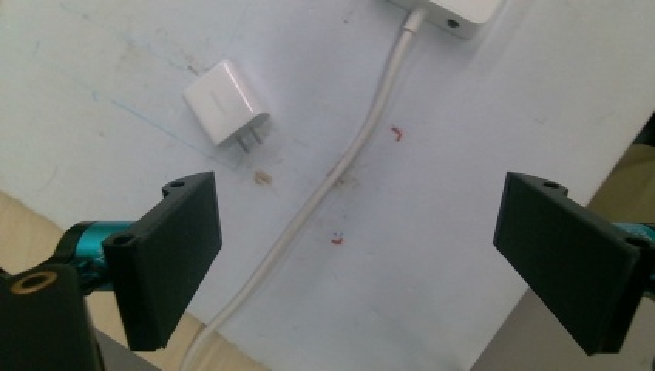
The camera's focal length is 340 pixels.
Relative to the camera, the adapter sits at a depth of 24.3 cm.
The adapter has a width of 4.3 cm.
